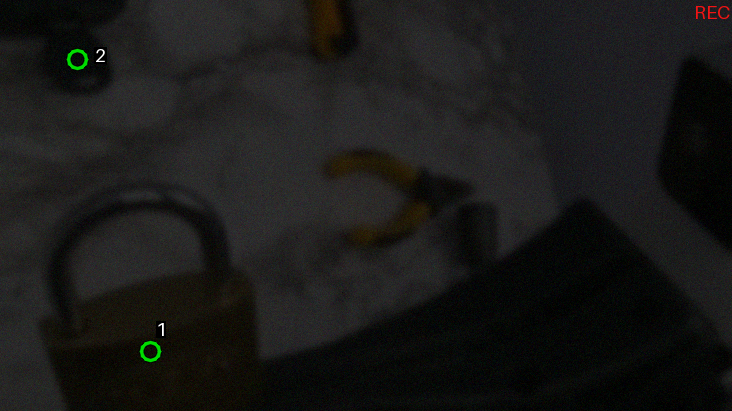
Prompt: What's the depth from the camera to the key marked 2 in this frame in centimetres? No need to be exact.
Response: 37 cm

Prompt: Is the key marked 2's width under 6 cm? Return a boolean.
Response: true

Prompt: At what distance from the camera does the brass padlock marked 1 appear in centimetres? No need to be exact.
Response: 16 cm

